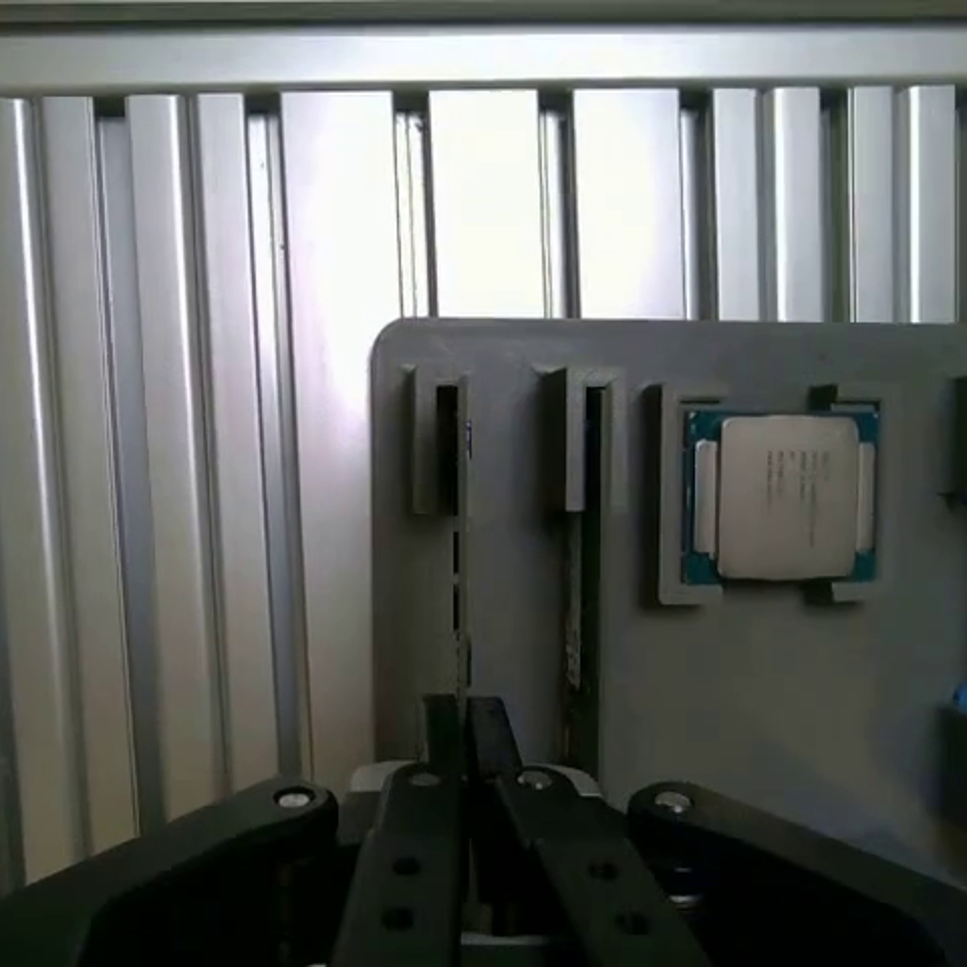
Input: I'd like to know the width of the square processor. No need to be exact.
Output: 0.05 meters wide.
